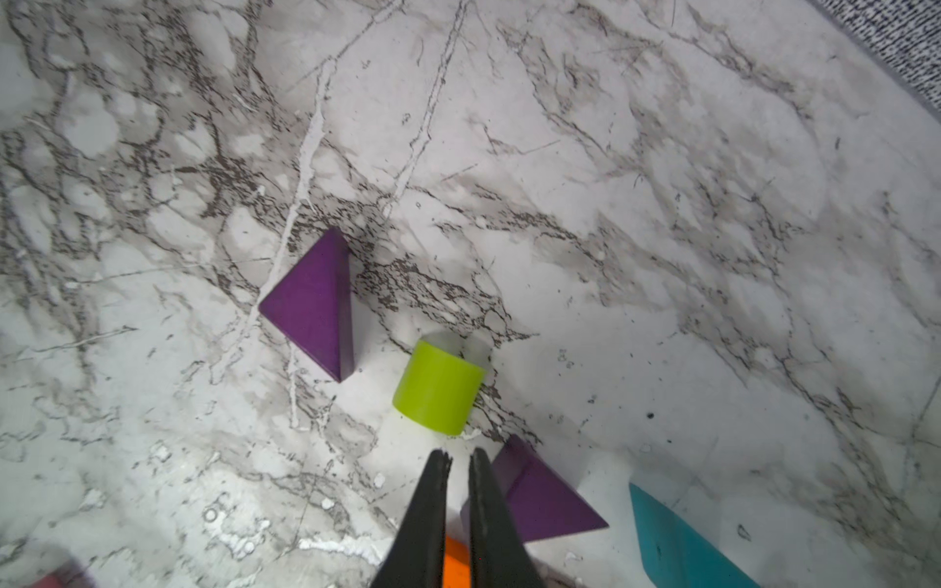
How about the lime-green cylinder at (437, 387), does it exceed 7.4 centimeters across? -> No.
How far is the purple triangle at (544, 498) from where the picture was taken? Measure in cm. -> 13.0
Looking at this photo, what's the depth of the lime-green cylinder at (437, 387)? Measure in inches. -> 5.5
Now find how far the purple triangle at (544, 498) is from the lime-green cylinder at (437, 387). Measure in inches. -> 2.3
